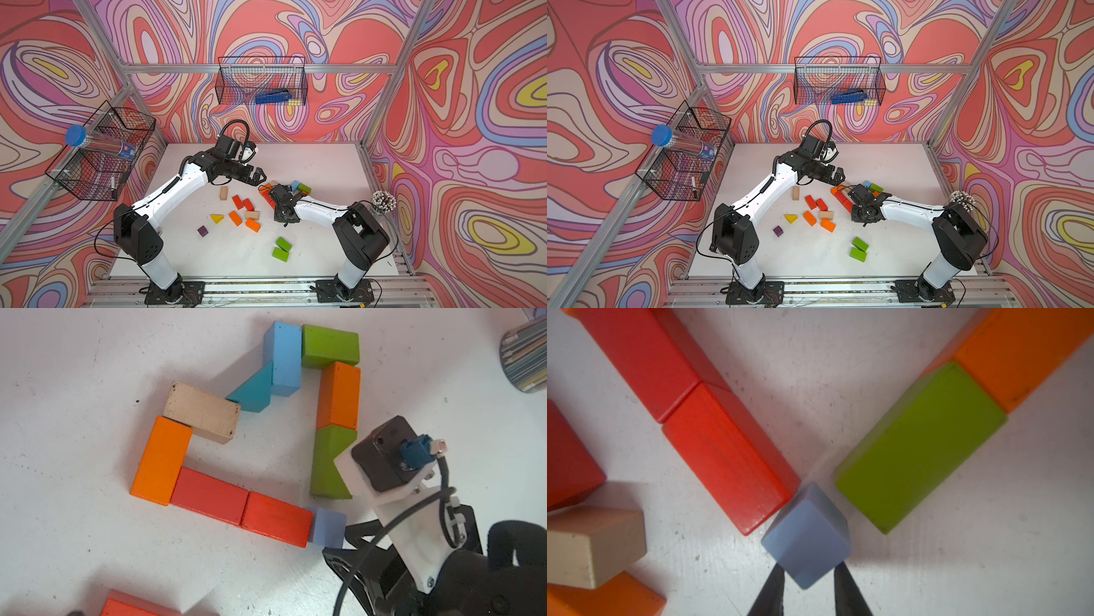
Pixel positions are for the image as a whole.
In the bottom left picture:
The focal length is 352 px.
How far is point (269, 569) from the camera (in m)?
0.310
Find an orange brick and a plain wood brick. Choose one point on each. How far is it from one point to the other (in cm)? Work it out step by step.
Orange brick: pixel (162, 460), depth: about 26.7 cm
Plain wood brick: pixel (202, 412), depth: about 28.5 cm
Gap across the image: about 4.5 cm
Depth gap = 28.5 - 26.7 = 1.8 cm
Straight-line distance = sqrt(gap across the image^2 + depth gap^2) = sqrt(4.5^2 + 1.8^2) = 4.8 cm
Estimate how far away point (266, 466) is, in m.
0.326
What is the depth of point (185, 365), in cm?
31.6
